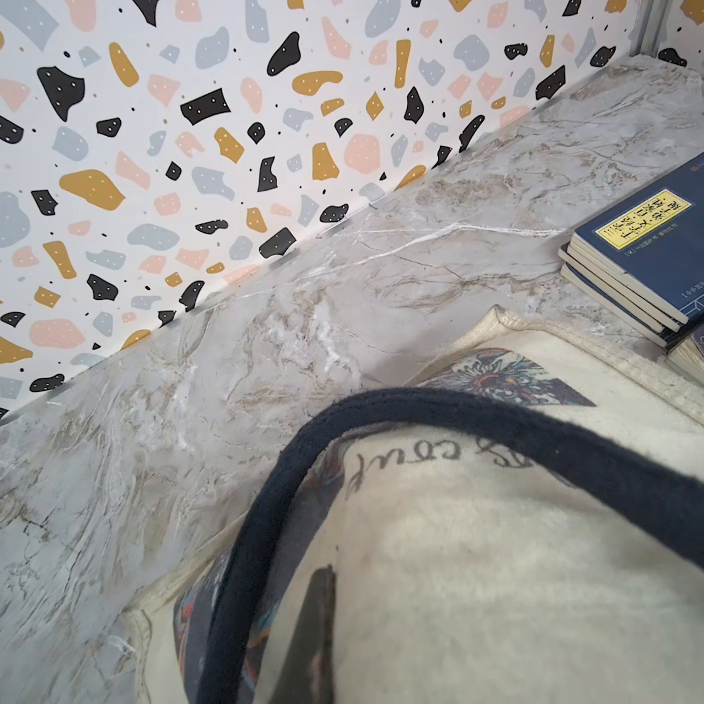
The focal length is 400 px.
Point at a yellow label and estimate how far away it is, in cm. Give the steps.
Location: (646, 216)
Edges: (606, 241), (678, 197)
Apparent size = √((678 − 606)² + (241 − 197)²) = 84 px
Real size ≈ 8.6 cm
Depth = focal length × real size / apparent size = 400 × 8.6 / 84 = 41.0 cm
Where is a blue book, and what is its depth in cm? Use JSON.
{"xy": [697, 236], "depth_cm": 36.8}
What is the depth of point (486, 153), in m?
0.594
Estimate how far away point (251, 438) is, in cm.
44.3
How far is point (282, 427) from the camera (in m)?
0.438
